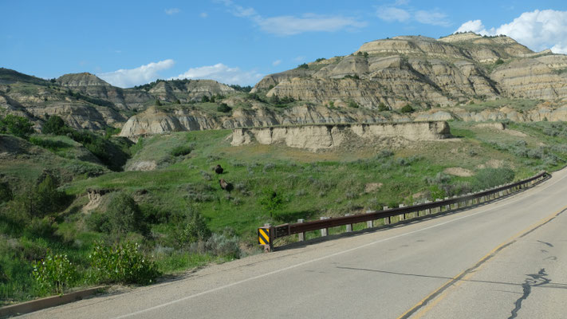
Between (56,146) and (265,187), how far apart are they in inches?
1408

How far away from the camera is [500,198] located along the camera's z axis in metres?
29.0

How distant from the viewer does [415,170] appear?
42594 mm

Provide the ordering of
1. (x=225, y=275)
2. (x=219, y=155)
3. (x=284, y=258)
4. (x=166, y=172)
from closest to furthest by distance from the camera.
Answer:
1. (x=225, y=275)
2. (x=284, y=258)
3. (x=166, y=172)
4. (x=219, y=155)

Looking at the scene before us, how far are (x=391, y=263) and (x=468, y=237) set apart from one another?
16.7ft

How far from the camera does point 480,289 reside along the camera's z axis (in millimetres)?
7500

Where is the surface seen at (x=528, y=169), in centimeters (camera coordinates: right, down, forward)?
(2580, 105, 4338)

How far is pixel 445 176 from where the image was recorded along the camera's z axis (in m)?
38.6

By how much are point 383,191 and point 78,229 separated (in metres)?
24.4

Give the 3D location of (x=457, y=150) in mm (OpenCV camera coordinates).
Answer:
(20154, -1063, 47719)

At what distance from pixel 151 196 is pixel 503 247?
29.5m

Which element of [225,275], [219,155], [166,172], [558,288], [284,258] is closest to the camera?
[558,288]

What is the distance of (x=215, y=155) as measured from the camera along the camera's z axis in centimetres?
5344

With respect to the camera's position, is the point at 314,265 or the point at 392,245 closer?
the point at 314,265

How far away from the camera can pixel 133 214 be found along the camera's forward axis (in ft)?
94.0

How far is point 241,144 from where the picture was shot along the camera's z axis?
189 feet

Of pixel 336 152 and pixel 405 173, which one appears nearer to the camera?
pixel 405 173

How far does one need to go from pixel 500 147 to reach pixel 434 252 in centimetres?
4331

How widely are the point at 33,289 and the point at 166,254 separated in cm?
499

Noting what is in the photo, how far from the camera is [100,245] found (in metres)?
9.23

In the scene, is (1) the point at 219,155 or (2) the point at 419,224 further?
(1) the point at 219,155

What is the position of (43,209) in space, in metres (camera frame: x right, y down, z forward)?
(-19.32, 4.01, 33.12)

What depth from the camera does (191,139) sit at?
216 feet
